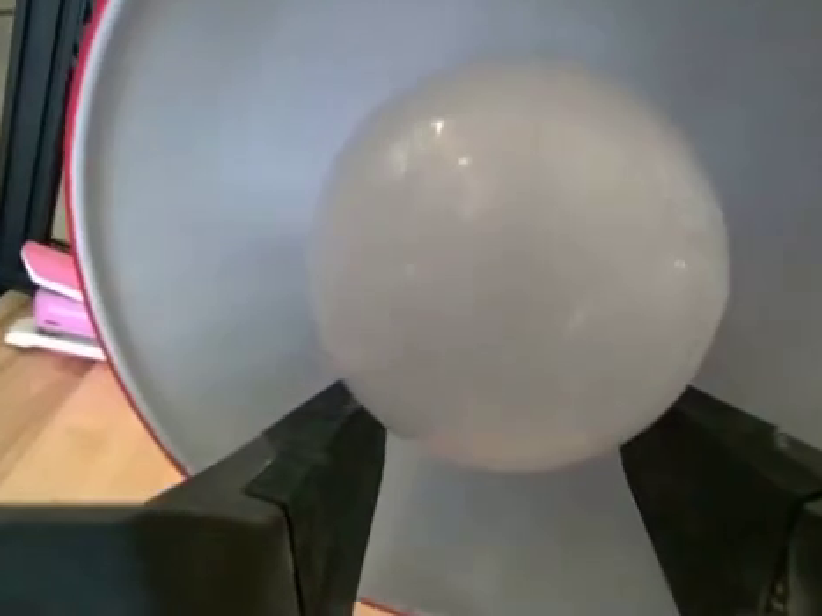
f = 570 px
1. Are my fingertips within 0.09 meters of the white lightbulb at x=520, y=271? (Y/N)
Y.
